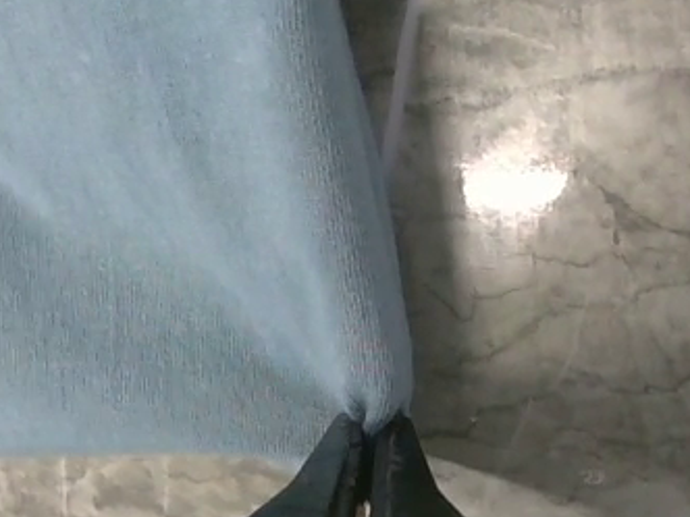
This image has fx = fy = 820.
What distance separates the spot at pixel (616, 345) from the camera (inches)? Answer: 4.7
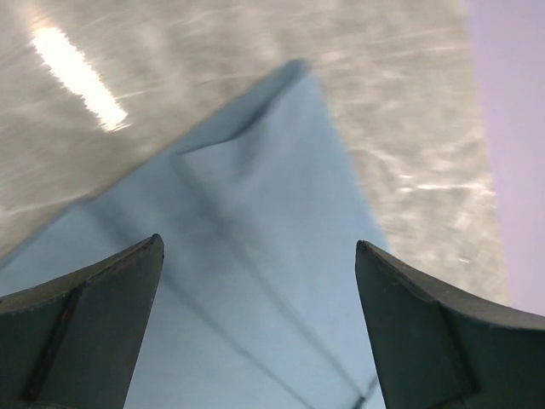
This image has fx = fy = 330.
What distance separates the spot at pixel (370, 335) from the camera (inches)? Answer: 5.0
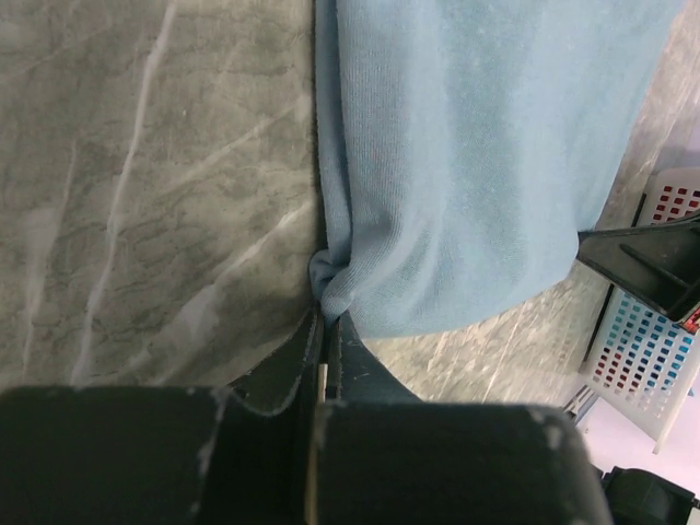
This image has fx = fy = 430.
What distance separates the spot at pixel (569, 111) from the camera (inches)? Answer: 9.3
